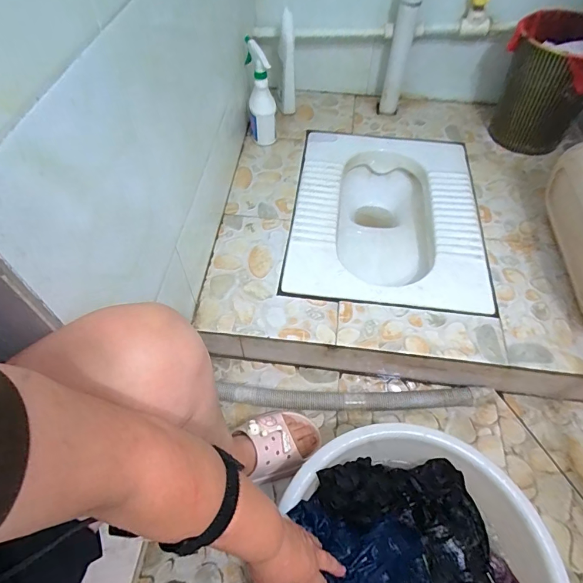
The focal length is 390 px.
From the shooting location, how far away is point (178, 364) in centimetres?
32.9

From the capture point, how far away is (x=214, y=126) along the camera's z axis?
0.812 m

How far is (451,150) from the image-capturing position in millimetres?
1037

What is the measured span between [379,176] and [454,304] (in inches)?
18.58

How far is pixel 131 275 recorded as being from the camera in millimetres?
459

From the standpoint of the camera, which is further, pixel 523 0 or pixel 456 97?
pixel 456 97

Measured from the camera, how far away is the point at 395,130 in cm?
108.5

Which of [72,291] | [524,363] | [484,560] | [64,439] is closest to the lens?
[64,439]

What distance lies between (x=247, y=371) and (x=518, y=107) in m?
0.910

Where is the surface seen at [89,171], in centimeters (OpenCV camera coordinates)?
(-18.1, -10.8, 35.3)

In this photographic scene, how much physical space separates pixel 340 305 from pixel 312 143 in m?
0.523

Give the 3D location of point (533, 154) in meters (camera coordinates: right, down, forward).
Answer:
(0.632, -0.356, 1.028)

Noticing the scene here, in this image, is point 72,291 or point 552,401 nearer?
point 72,291

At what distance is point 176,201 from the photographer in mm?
583

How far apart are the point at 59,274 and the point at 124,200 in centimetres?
11.7

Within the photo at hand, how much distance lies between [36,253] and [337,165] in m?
0.806

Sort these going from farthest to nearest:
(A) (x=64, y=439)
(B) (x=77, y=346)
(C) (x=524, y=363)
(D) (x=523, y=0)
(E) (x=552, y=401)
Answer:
(D) (x=523, y=0), (E) (x=552, y=401), (C) (x=524, y=363), (B) (x=77, y=346), (A) (x=64, y=439)

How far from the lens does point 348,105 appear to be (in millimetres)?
1129

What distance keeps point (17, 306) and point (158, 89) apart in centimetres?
37.6

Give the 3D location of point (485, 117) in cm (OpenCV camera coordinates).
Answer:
(54.9, -49.4, 111.7)

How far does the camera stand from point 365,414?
72.8 cm

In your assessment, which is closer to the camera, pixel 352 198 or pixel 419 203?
pixel 419 203

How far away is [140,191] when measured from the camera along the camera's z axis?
0.450 m
